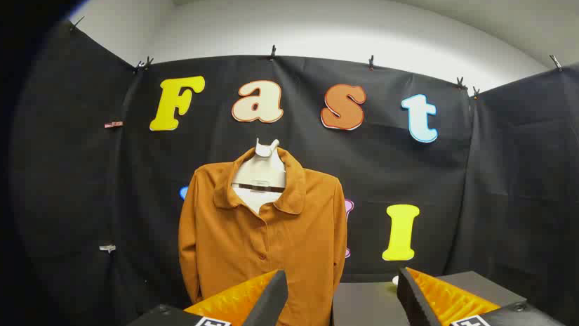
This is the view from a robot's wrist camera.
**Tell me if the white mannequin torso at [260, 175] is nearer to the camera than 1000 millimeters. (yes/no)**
yes

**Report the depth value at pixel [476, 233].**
790 millimeters

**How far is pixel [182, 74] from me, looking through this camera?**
1062 millimeters

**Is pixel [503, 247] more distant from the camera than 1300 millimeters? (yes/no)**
no

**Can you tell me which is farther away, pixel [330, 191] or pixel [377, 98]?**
pixel [377, 98]

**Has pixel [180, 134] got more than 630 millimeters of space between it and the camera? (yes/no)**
yes

